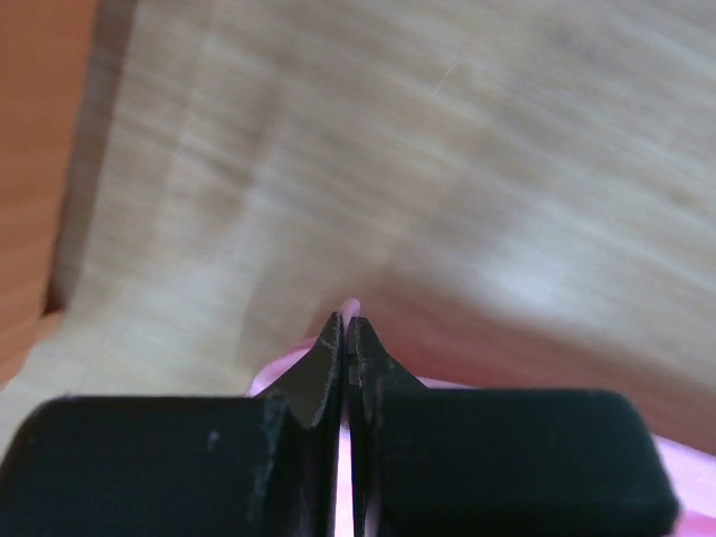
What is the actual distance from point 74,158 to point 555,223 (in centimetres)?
19.3

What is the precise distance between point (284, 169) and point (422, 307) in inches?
3.10

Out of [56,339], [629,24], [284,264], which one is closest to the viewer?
[629,24]

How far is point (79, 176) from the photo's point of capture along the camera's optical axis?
7.08 inches

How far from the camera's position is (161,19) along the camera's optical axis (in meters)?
0.155

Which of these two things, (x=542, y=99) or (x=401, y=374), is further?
(x=542, y=99)

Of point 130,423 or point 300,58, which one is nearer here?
point 130,423

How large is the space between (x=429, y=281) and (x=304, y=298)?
0.174ft

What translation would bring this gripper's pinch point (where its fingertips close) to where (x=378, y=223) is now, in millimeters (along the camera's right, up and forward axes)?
(11, 37, 24)

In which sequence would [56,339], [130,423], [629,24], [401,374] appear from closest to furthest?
[130,423] < [401,374] < [629,24] < [56,339]

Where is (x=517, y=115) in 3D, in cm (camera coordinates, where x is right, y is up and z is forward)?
(5.6, 5.5, 15.4)

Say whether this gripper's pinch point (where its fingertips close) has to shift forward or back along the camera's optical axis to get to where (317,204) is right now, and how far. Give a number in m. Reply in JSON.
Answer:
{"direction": "forward", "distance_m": 0.024}

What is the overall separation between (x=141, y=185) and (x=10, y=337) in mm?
74

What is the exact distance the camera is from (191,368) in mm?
208

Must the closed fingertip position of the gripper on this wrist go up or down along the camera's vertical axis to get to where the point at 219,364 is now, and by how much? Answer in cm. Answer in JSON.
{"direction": "down", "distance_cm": 2.6}

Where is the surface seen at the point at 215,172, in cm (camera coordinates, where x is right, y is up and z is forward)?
(-5.7, 3.9, 17.3)

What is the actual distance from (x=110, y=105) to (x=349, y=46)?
0.096 metres

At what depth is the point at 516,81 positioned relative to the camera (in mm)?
150

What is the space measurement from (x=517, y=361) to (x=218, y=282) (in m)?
0.133

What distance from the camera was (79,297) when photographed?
20.1 cm

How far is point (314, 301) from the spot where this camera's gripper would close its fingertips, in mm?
42

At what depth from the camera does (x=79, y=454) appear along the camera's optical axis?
31mm

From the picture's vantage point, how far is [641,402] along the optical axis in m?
0.188

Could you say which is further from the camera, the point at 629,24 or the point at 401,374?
the point at 629,24

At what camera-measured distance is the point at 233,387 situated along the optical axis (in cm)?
21.0

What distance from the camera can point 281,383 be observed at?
0.089 meters

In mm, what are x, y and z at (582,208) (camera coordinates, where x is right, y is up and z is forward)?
(83, 23, 162)
